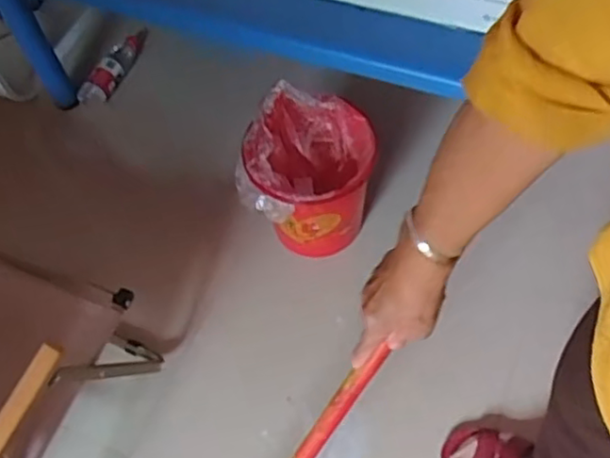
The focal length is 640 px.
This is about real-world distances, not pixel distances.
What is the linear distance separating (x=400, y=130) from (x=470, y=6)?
521mm

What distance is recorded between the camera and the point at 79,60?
1631 mm

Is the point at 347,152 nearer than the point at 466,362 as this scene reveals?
No

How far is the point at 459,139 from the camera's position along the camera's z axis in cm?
45.5

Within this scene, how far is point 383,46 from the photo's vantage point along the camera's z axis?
3.251 ft

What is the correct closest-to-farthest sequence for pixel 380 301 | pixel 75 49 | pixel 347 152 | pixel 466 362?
1. pixel 380 301
2. pixel 466 362
3. pixel 347 152
4. pixel 75 49

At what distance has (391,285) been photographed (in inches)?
22.14

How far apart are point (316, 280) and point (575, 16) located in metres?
1.04

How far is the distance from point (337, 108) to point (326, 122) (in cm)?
4.2

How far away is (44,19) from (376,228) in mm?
908

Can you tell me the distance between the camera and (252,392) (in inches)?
49.27

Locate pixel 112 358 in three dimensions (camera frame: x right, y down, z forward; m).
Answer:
(-0.370, 0.250, 1.241)

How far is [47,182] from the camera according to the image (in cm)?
162.7

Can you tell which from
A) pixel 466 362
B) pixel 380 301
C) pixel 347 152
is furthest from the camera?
pixel 347 152

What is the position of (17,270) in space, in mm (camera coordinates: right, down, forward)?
(-463, 68, 1038)

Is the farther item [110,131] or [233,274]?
[110,131]

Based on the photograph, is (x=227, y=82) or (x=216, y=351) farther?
(x=227, y=82)

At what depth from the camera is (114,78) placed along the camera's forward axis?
1.59 meters

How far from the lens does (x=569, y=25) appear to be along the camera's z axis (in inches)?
13.43

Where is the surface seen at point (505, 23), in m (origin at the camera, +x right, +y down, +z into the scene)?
(0.117, -0.120, 0.374)

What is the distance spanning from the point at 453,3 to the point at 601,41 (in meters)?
0.66

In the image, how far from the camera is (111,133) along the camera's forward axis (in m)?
1.63

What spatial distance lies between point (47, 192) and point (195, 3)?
2.663 ft
